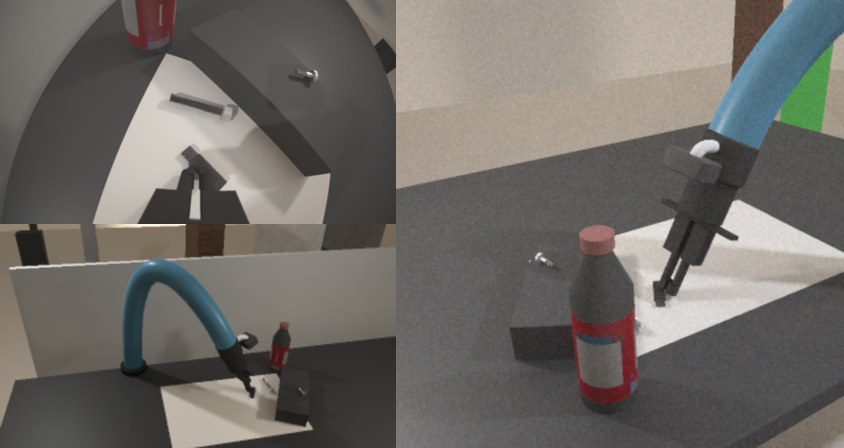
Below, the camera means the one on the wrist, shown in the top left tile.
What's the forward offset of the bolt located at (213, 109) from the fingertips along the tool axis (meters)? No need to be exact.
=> 0.03 m
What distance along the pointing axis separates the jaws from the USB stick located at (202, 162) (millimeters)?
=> 6 mm
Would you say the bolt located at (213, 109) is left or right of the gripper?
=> Right
